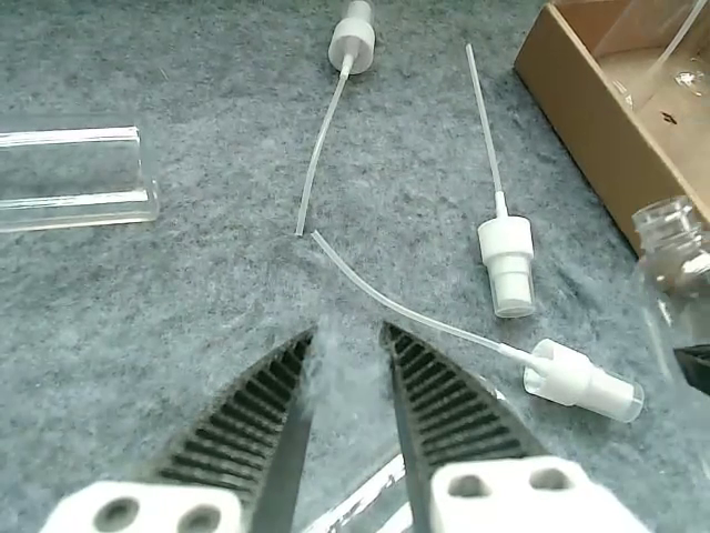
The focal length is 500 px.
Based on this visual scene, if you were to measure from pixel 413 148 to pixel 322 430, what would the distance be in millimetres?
144

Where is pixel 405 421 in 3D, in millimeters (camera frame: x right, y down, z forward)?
(10, 29, 94)

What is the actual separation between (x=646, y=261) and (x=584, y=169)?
3.78 inches

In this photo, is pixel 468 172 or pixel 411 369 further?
pixel 468 172

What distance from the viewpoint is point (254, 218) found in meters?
0.219

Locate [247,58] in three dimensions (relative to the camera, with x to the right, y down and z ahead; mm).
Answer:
(-55, -107, 259)

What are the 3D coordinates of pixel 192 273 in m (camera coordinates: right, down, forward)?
(-0.065, 0.003, 0.202)

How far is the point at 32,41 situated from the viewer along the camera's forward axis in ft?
0.780

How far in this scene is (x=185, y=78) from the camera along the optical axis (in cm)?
24.5

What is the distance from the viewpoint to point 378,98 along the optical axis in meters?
0.264

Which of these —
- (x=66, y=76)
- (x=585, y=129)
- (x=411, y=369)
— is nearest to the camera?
(x=411, y=369)

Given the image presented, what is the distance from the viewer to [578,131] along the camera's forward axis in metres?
0.261

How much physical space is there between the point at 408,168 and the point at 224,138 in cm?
8.9

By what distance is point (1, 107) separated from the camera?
0.219 m

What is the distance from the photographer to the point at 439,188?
24.5 cm

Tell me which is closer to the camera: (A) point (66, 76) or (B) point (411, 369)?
(B) point (411, 369)

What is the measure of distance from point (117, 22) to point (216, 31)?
4.9 cm

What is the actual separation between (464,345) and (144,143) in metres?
0.166

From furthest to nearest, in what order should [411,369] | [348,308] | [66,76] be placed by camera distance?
[66,76] → [348,308] → [411,369]

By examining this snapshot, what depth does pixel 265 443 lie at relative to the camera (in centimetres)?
9.0

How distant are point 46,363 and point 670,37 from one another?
15.57 inches

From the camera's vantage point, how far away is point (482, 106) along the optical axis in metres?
0.249

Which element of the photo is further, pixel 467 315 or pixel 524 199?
pixel 524 199
